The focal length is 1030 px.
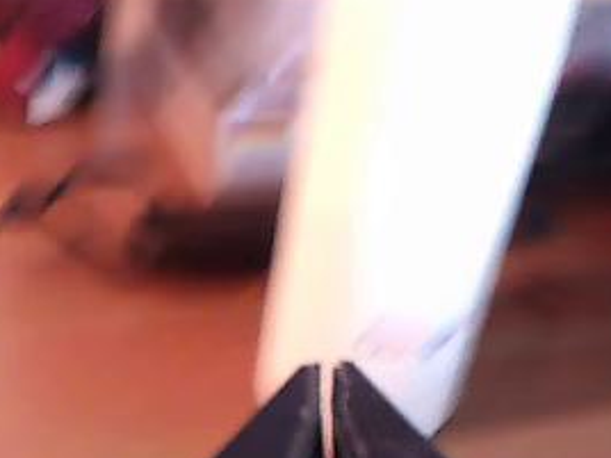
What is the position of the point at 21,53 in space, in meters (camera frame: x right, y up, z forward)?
(-0.138, 0.085, 0.496)

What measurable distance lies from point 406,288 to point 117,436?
11.4 centimetres

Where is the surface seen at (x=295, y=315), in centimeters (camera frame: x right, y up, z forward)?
(-0.3, -2.8, 33.9)

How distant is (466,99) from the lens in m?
0.286

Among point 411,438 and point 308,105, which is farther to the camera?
point 308,105

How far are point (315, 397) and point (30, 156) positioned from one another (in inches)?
16.19

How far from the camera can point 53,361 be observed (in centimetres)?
38.1

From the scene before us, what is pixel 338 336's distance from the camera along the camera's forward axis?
1.086ft

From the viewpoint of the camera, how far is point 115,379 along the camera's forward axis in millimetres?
377

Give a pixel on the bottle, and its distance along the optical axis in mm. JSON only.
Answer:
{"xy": [425, 69], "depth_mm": 281}

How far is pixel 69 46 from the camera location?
499 millimetres

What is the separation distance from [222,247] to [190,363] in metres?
0.055

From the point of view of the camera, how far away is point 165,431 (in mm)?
358

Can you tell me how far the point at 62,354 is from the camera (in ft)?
1.259

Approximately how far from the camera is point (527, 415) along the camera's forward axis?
392mm

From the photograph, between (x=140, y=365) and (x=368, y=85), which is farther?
(x=140, y=365)

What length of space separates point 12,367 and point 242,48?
175 millimetres

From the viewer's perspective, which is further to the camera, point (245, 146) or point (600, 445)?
point (245, 146)
